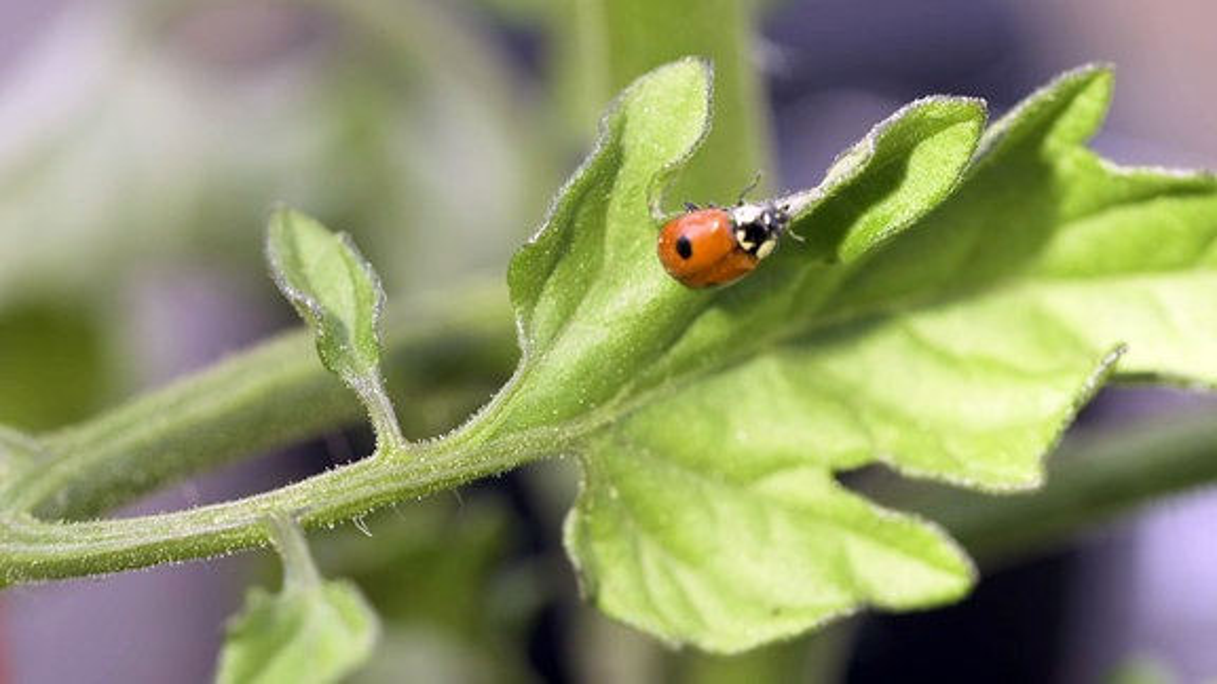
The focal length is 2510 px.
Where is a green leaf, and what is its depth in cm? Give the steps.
Position in the image: (336, 309)
Endpoints: (288, 210), (402, 450)
Size in the image = sqrt((402 - 288)^2 + (450 - 210)^2) = 266 px
Actual size: about 1.0 cm
Distance = focal length * actual size / size in the image = 2510 * 1.0 / 266 = 9.4 cm
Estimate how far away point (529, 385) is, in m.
0.095
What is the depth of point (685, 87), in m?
0.095
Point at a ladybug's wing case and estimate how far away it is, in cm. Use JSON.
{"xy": [704, 250], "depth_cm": 9.4}
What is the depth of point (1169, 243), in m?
0.101
